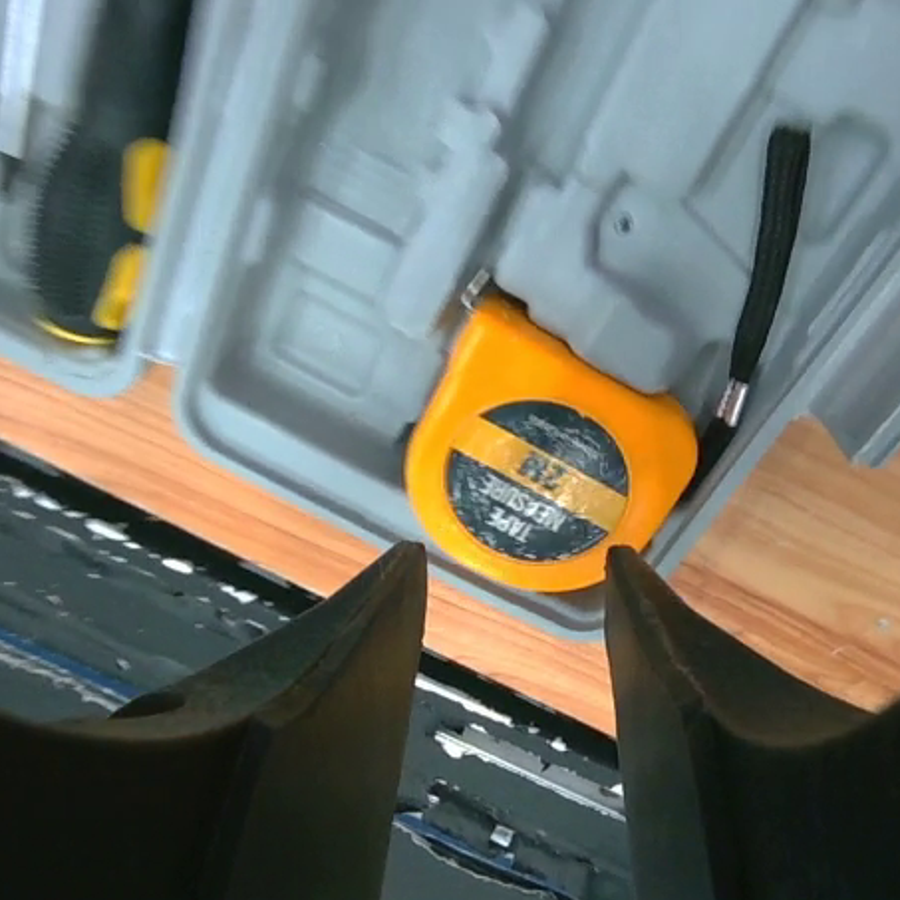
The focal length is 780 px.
If the robot turns its camera a little to the left, does the black-and-yellow screwdriver near <100, 191> move toward the middle of the view?
yes
With col = int(2 * x / width), which index would the black-and-yellow screwdriver near <100, 191> get, column 0 or column 1?
column 0
